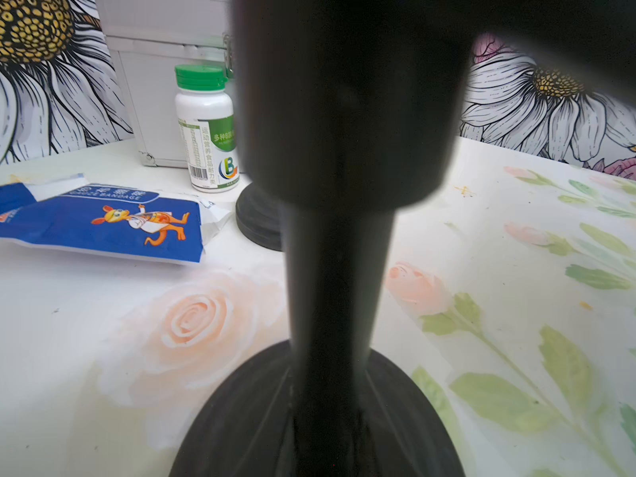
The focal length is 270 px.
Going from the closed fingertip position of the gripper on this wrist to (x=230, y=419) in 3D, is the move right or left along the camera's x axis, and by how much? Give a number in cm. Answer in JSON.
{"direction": "left", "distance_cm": 4.4}

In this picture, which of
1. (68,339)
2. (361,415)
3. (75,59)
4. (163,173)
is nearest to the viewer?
(361,415)

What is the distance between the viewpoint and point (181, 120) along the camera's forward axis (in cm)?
25.4

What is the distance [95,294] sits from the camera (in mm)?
181

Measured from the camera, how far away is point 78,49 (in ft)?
1.151

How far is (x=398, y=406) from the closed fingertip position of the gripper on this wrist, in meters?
0.059

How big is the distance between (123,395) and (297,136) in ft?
0.518

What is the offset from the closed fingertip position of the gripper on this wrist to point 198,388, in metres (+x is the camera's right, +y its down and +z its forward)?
(-0.064, 0.023, 0.044)

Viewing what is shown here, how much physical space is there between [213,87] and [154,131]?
11.2cm

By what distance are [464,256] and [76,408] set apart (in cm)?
27.2

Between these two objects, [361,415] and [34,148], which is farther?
[34,148]

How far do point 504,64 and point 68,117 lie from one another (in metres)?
0.737

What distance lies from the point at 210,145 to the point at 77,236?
0.419 feet

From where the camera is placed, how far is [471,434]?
129 millimetres

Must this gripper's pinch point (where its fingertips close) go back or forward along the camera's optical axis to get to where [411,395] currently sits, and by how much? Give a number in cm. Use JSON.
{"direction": "forward", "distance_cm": 4.2}

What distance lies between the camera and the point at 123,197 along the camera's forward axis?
0.203m

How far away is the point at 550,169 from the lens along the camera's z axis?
0.417 meters

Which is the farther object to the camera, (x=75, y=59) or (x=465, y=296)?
(x=75, y=59)

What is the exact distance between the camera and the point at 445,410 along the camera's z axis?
0.448 ft

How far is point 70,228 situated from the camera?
0.591ft

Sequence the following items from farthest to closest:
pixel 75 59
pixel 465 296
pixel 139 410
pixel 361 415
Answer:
pixel 75 59, pixel 465 296, pixel 139 410, pixel 361 415

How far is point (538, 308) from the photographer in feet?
0.633

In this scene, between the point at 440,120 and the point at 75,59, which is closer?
the point at 440,120

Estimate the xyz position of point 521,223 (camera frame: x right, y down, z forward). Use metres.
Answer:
(0.224, -0.015, 0.283)

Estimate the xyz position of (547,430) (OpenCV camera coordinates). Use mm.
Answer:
(115, 90, 132)

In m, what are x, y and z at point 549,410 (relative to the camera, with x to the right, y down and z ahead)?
(0.123, 0.085, 0.139)

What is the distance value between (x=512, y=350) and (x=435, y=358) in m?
0.053
